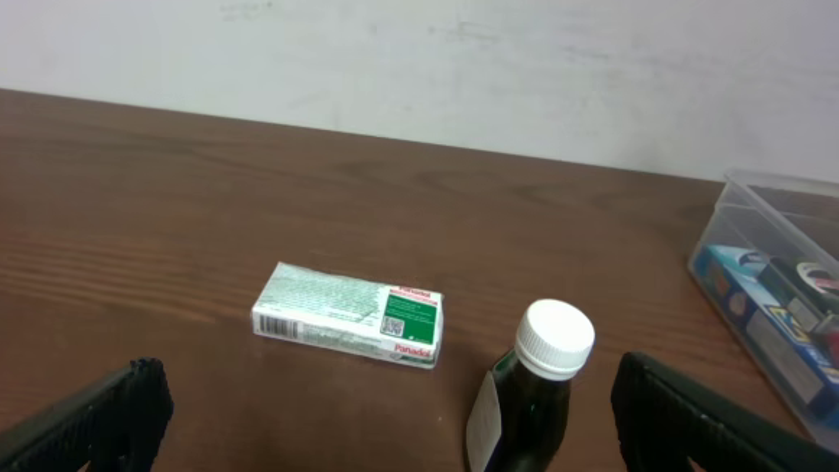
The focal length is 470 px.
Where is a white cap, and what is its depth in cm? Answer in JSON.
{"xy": [555, 341], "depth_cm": 19.3}
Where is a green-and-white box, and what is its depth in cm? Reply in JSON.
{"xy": [353, 315], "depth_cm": 30.4}
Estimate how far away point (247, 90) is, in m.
0.602
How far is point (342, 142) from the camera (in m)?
0.599
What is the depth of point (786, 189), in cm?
39.8
